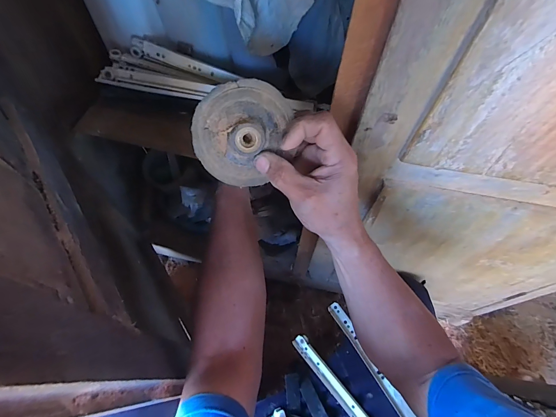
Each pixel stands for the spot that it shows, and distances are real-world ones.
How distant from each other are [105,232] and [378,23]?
1.543 ft

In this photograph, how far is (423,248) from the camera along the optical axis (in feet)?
1.70

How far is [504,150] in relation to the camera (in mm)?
299

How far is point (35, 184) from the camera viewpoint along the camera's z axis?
28.8 cm

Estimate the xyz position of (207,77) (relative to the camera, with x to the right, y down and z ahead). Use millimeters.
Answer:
(-124, -233, 544)

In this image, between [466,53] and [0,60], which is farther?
[0,60]

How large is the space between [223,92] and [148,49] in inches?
14.78

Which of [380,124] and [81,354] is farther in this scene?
[380,124]

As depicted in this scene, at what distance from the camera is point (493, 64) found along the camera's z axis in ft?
0.75

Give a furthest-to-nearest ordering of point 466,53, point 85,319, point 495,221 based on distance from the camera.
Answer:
1. point 495,221
2. point 466,53
3. point 85,319

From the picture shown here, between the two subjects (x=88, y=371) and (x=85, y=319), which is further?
(x=85, y=319)

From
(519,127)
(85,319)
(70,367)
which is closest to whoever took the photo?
(70,367)

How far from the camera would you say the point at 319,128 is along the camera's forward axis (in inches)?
9.98

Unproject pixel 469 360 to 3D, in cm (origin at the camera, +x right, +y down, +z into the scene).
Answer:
(55.5, 44.0, 88.6)

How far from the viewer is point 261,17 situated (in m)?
0.45

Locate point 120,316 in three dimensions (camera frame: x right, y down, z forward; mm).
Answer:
(-137, 94, 266)

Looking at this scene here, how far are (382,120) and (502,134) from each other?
0.11 metres

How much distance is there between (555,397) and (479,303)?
25.7 cm

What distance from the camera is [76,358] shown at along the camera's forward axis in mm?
159

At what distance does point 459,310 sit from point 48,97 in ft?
3.19

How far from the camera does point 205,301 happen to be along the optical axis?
0.34m

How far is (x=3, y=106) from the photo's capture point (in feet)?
1.07

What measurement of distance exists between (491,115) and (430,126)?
4.7 cm
